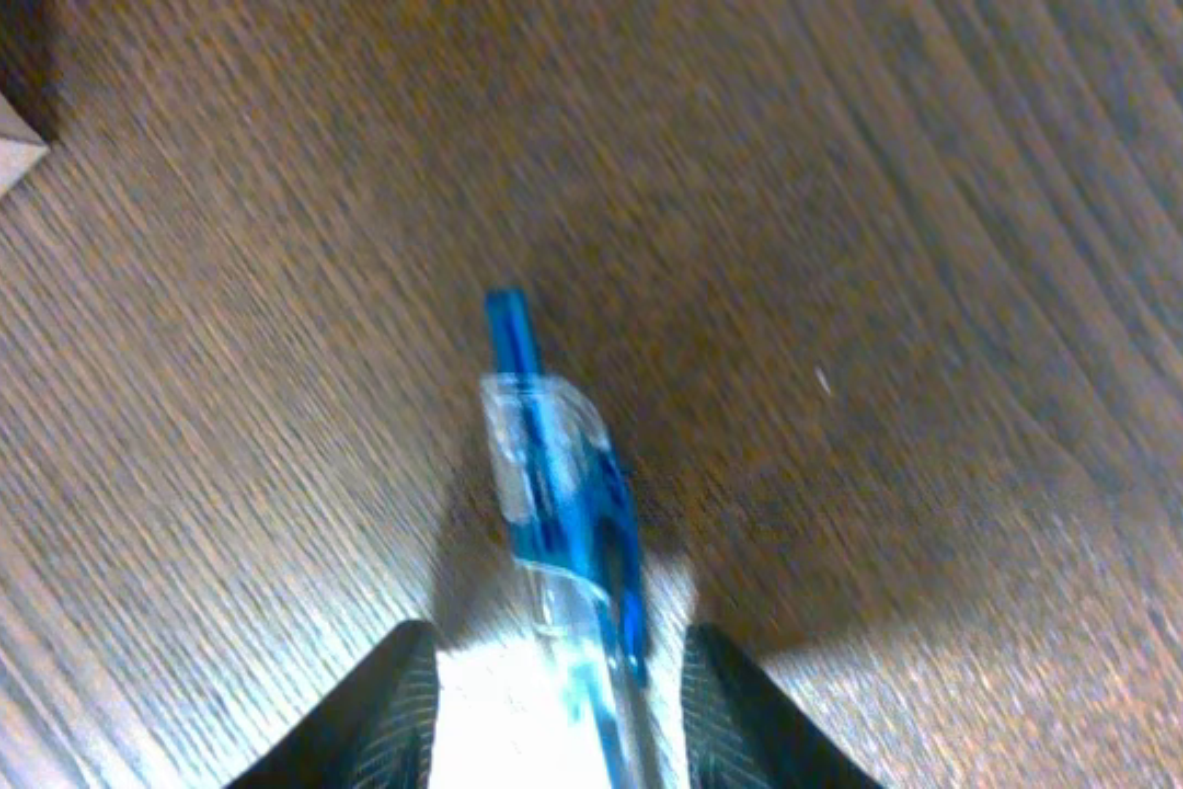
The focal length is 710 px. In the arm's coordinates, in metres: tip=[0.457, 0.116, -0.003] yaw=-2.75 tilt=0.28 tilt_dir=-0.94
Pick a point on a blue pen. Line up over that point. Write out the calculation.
Blue pen: pixel (559, 481)
Where the gripper would land: (559, 652)
Error right in the image ≈ 0.000 m
Error up in the image ≈ 0.025 m
Image right, in the arm's axes = (cos(yaw), sin(yaw)) = (cos(-2.75), sin(-2.75)) = (-0.924, -0.382)
Image up, in the arm's axes = (-sin(yaw), cos(yaw)) = (0.382, -0.924)
Move = error right * image right + error up * image up = 0.000 * (-0.924, -0.382) + 0.025 * (0.382, -0.924) = (0.010, -0.023) m
New position = tip + move = (0.457, 0.116) + (0.010, -0.023) = (0.467, 0.093) m
Length of the move = sqrt(0.010^2 + (-0.023)^2) = 0.025 m
Lined up to begin with (within 0.02 m)? 0.025 >= 0.02, so no
